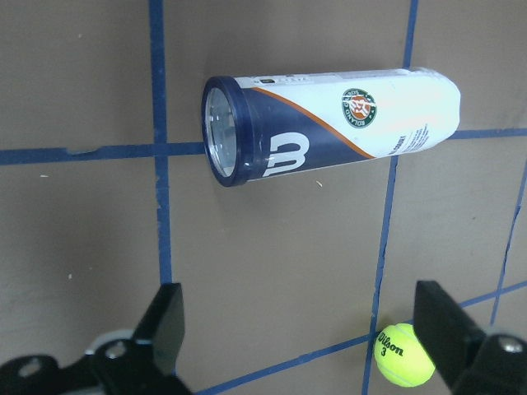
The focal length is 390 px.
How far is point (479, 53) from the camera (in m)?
0.42
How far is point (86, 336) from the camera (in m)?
0.31
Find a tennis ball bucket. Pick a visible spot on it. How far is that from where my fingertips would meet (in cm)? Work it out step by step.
Where the fingertips would meet: at (297, 289), depth ≈ 15.9 cm
Tennis ball bucket: at (269, 125), depth ≈ 24.9 cm
Ahead = object depth - fingertip depth = 24.9 - 15.9 = 9.0 cm
Right of the fingertips ≈ -1.2 cm
Down from the fingertips ≈ -8.4 cm
Straight-line distance = sqrt(ahead^2 + right^2 + down^2) = sqrt(9.0^2 + (-1.2)^2 + (-8.4)^2) = 12.4 cm
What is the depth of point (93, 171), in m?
0.28
